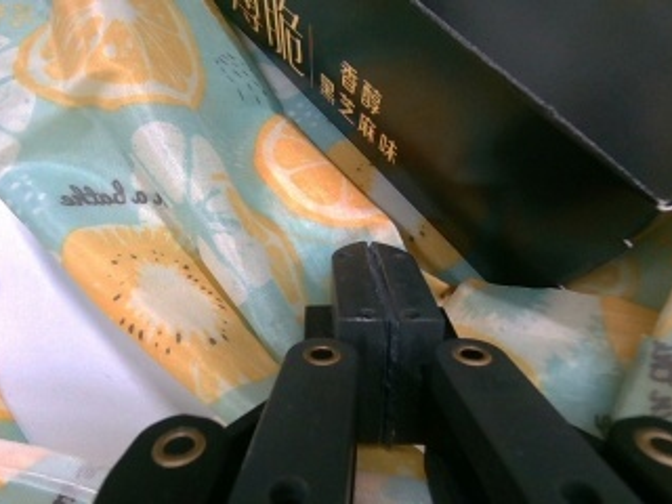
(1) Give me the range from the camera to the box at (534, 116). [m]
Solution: 0.074 metres.
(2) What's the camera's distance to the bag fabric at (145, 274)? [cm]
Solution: 8.8 centimetres.
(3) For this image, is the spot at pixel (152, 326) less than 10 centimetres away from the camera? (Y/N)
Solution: Y.
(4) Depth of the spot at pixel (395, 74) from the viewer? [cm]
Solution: 9.6 centimetres.
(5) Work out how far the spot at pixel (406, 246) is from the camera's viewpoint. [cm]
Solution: 10.7 centimetres.
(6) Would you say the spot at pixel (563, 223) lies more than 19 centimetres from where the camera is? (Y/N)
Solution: N.
